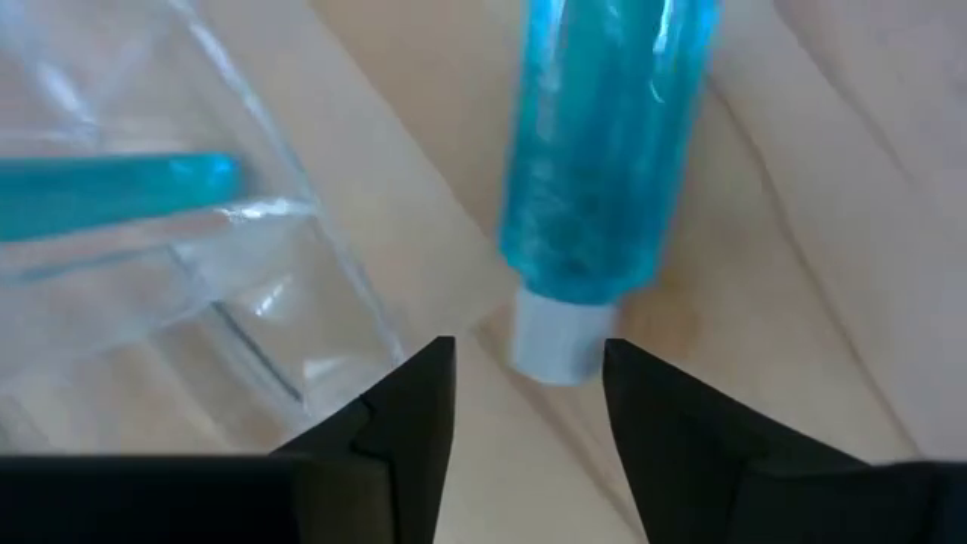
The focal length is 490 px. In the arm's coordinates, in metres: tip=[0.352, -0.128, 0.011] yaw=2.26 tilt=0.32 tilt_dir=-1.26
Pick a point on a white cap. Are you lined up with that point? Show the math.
White cap: at (558, 336)
Where the gripper would land: (535, 348)
Error right in the picture ≈ 0.005 m
Error up in the picture ≈ 0.003 m
Picture right, in the arm's axes = (cos(yaw), sin(yaw)) = (cos(2.26), sin(2.26)) = (-0.636, 0.772)
Picture up, in the arm's axes = (-sin(yaw), cos(yaw)) = (-0.772, -0.636)
Move = error right * picture right + error up * picture up = 0.005 * (-0.636, 0.772) + 0.003 * (-0.772, -0.636) = (-0.005, 0.002) m
Target = tip + move = (0.352, -0.128) + (-0.005, 0.002) = (0.347, -0.126) m
Length of the move = sqrt((-0.005)^2 + 0.002^2) = 0.005 m
Lined up (within 0.02 m)? 0.005 < 0.02, so yes
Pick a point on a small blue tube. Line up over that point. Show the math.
Small blue tube: at (606, 136)
Where the gripper would land: (535, 348)
Error right in the picture ≈ 0.014 m
Error up in the picture ≈ 0.047 m
Picture right, in the arm's axes = (cos(yaw), sin(yaw)) = (cos(2.26), sin(2.26)) = (-0.636, 0.772)
Picture up, in the arm's axes = (-sin(yaw), cos(yaw)) = (-0.772, -0.636)
Move = error right * picture right + error up * picture up = 0.014 * (-0.636, 0.772) + 0.047 * (-0.772, -0.636) = (-0.045, -0.019) m
Target = tip + move = (0.352, -0.128) + (-0.045, -0.019) = (0.307, -0.147) m
Length of the move = sqrt((-0.045)^2 + (-0.019)^2) = 0.049 m
Lined up before moving (within 0.02 m)? 0.049 >= 0.02, so no
